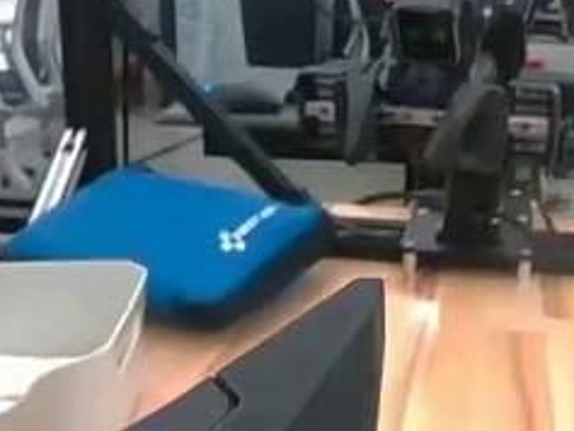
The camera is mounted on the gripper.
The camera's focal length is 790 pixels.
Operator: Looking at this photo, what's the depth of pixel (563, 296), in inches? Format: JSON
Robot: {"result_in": 25.6}
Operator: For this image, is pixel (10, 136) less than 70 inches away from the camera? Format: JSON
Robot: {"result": false}
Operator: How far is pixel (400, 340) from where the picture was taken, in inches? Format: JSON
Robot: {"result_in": 22.9}
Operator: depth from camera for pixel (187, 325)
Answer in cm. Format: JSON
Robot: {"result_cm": 61.5}
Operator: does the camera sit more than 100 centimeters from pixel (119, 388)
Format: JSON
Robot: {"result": false}
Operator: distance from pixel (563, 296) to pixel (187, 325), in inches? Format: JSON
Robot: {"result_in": 12.1}
